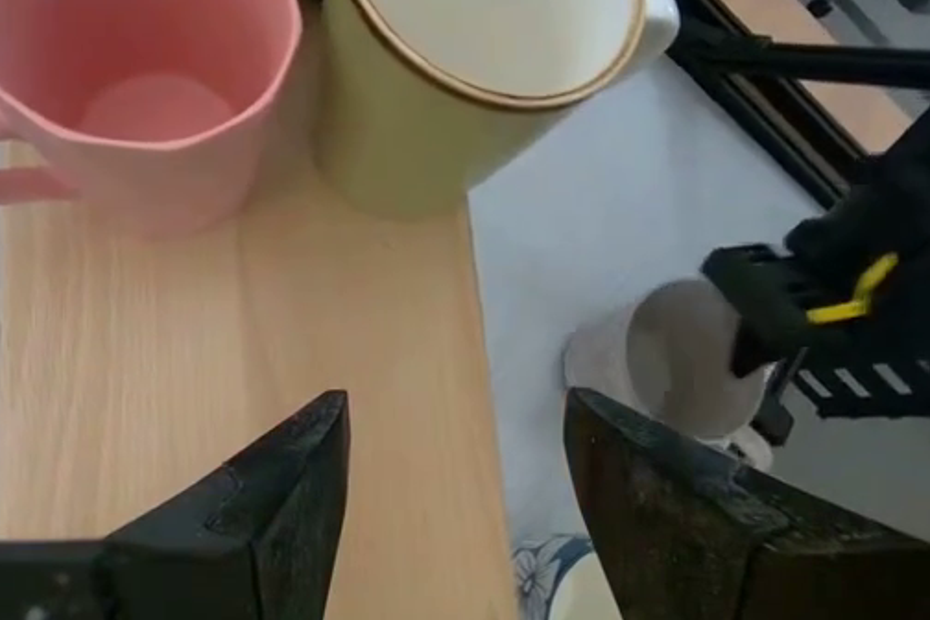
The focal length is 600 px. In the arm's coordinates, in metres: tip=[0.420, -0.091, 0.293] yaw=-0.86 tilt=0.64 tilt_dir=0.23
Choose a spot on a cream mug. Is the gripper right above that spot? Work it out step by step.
Cream mug: at (475, 71)
Going straight down, the gripper lands at: (312, 434)
Gap right in the picture ≈ 0.020 m
Gap up in the picture ≈ 0.095 m
Picture right, in the arm's axes = (cos(yaw), sin(yaw)) = (cos(-0.86), sin(-0.86)) = (0.652, -0.758)
Picture up, in the arm's axes = (-sin(yaw), cos(yaw)) = (0.758, 0.652)
Move = gap right × picture right + gap up × picture up = 0.020 × (0.652, -0.758) + 0.095 × (0.758, 0.652) = (0.085, 0.047) m
New position = tip + move = (0.420, -0.091) + (0.085, 0.047) = (0.505, -0.044) m
Distance to move = √(0.085² + 0.047²) = 0.097 m
Lined up (within 0.02 m)? 0.097 ≥ 0.02, so no
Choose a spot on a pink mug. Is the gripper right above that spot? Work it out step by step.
Pink mug: at (124, 89)
Going straight down, the gripper lands at: (312, 434)
Gap right in the picture ≈ -0.081 m
Gap up in the picture ≈ 0.132 m
Picture right, in the arm's axes = (cos(yaw), sin(yaw)) = (cos(-0.86), sin(-0.86)) = (0.652, -0.758)
Picture up, in the arm's axes = (-sin(yaw), cos(yaw)) = (0.758, 0.652)
Move = gap right × picture right + gap up × picture up = -0.081 × (0.652, -0.758) + 0.132 × (0.758, 0.652) = (0.047, 0.147) m
New position = tip + move = (0.420, -0.091) + (0.047, 0.147) = (0.467, 0.056) m
Distance to move = √(0.047² + 0.147²) = 0.154 m
Lined up (within 0.02 m)? 0.154 ≥ 0.02, so no
